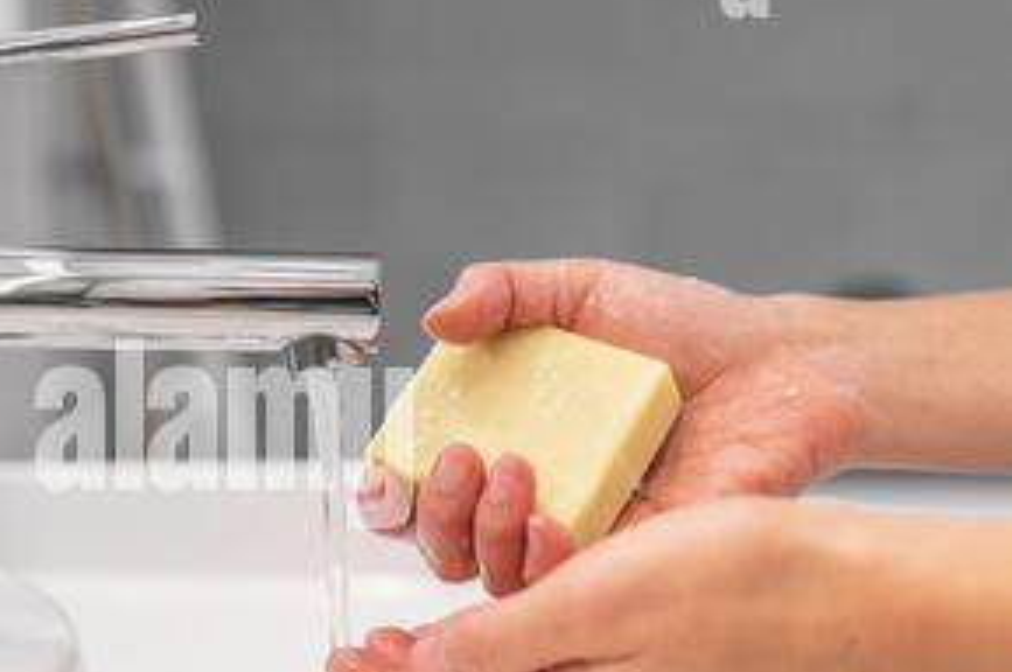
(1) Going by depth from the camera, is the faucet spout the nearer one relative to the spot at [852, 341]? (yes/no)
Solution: Yes.
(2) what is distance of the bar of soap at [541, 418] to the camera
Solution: Its depth is about 0.652 m.
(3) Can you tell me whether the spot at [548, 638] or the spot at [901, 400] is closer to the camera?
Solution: I'd say the spot at [548, 638].
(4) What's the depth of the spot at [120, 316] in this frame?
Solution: The camera is 0.653 m from the spot at [120, 316].
